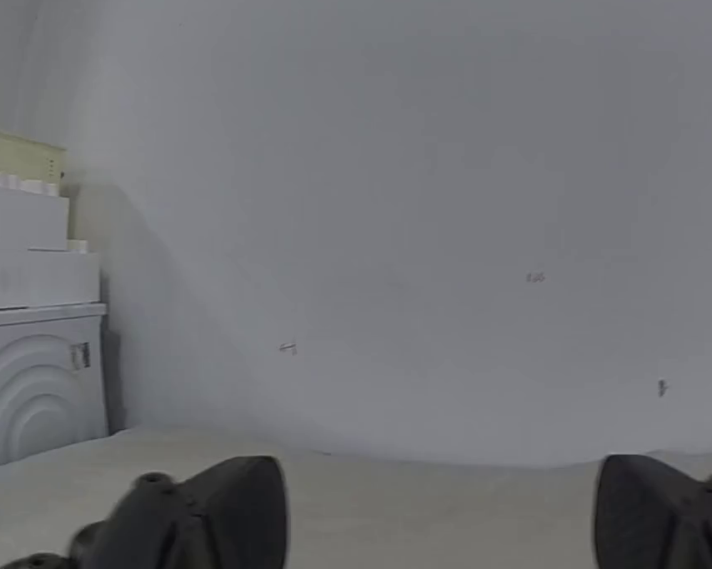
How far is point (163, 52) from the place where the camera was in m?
1.436

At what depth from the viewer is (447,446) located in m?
1.163

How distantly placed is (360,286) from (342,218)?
0.185 metres

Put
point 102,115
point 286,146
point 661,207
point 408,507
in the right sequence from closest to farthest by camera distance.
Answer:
point 408,507 < point 661,207 < point 286,146 < point 102,115

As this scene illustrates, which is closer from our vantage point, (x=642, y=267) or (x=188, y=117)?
(x=642, y=267)

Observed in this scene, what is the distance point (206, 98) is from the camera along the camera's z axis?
1.376m

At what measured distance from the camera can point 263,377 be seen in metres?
1.317

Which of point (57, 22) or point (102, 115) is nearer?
point (102, 115)

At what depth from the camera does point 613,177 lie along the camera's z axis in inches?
40.79

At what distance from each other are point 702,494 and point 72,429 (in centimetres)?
148.9

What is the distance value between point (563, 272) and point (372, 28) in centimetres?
85.8

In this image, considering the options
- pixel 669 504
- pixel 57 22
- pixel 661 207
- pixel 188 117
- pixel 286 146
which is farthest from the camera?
pixel 57 22

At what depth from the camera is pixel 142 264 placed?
1.448 meters

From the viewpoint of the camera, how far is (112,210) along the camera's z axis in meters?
1.493

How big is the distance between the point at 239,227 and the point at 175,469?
2.218 ft

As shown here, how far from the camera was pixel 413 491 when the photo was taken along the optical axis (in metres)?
0.952

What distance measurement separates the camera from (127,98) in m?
1.481

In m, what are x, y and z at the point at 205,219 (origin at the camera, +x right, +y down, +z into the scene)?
(-0.453, -0.187, 1.371)

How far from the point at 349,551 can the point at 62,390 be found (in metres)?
0.942

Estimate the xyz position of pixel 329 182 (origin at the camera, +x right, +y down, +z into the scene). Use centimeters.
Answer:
(-7.4, -27.1, 125.3)

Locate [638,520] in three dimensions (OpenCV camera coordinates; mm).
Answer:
(58, 52, 81)

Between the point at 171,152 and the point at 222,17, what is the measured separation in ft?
1.552
